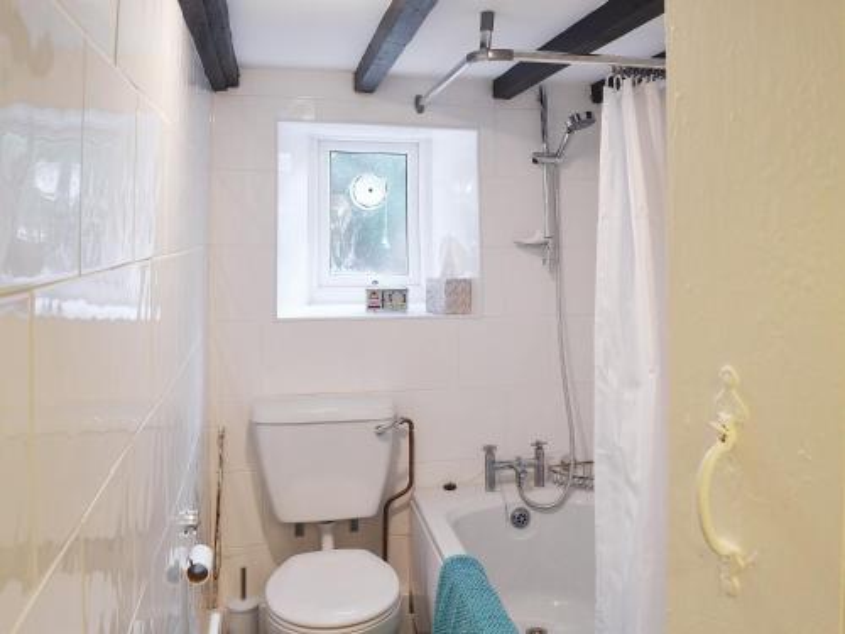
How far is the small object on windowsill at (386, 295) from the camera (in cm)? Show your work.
Opposite edges: (365, 296), (408, 296)
Physical size ≈ 15.5 cm
Size in pixels = 408 − 365 = 43 px
Focal length ≈ 690 px
Depth = focal length × physical size ÷ size in pixels = 690 × 15.5 ÷ 43 = 248.7 cm
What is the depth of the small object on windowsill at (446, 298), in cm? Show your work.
Opposite edges: (425, 296), (472, 296)
Physical size ≈ 16.8 cm
Size in pixels = 472 − 425 = 47 px
Depth = focal length × physical size ÷ size in pixels = 690 × 16.8 ÷ 47 = 246.6 cm
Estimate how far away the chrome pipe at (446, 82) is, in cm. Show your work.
Opposite edges: (414, 109), (472, 53)
Physical size ≈ 25.1 cm
Size in pixels = √((472 − 414)² + (109 − 53)²) = 81 px
Depth = focal length × physical size ÷ size in pixels = 690 × 25.1 ÷ 81 = 213.8 cm
